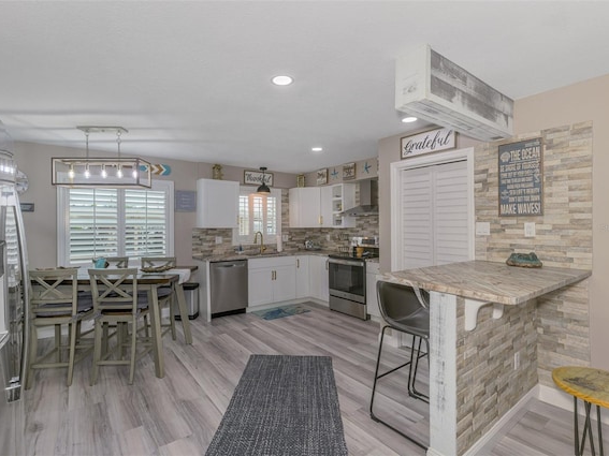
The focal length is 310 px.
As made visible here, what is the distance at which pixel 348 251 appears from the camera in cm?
548

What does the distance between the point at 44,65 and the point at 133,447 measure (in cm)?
247

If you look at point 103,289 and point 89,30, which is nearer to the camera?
point 89,30

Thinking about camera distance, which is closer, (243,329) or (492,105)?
(492,105)

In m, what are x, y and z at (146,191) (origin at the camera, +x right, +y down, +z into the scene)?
(-2.27, -0.52, 4.43)

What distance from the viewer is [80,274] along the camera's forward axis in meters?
3.13

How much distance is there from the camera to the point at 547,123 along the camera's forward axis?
2447 mm

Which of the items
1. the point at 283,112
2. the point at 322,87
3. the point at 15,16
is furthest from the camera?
the point at 283,112

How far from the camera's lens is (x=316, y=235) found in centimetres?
622

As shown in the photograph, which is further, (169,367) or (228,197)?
(228,197)

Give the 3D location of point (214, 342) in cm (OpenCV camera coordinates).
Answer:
(-107, 135, 366)

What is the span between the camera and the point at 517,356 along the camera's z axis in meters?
2.29

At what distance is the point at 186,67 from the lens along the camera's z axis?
199cm

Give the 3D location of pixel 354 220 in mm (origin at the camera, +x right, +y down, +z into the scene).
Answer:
(850, -128, 5352)

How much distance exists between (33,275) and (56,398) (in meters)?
1.02

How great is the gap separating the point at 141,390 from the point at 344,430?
5.64 feet

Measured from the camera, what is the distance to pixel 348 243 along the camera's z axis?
553 centimetres

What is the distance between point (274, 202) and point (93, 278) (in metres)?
3.62

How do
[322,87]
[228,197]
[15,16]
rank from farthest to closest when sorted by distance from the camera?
[228,197] → [322,87] → [15,16]

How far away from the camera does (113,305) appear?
2804mm

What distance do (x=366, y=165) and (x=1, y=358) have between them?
4622mm

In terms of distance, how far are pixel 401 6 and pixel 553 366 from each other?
274 centimetres

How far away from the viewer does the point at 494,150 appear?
2.72 meters
